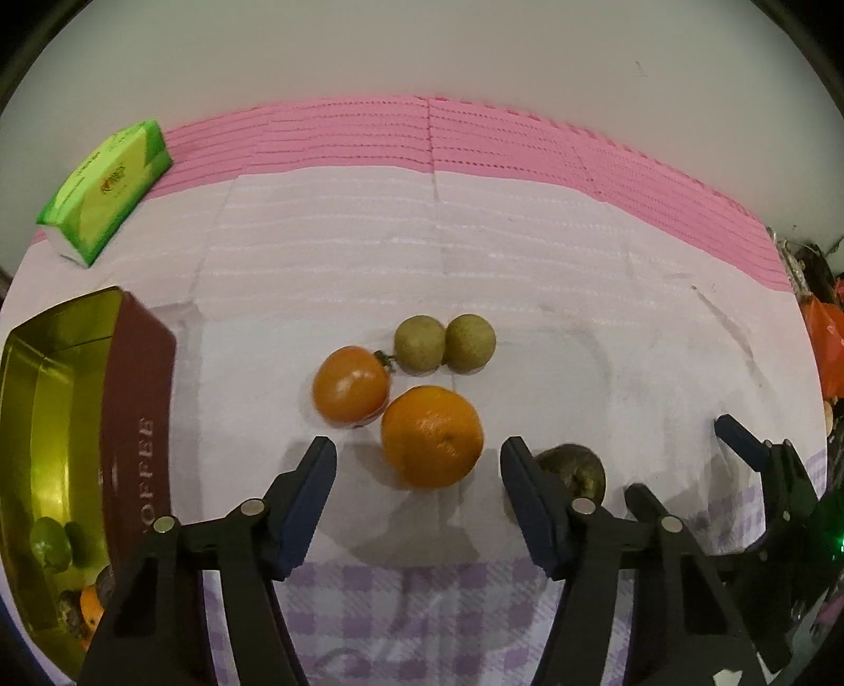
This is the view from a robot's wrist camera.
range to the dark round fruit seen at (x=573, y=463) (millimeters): 123
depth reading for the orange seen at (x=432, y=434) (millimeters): 115
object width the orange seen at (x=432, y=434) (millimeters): 40
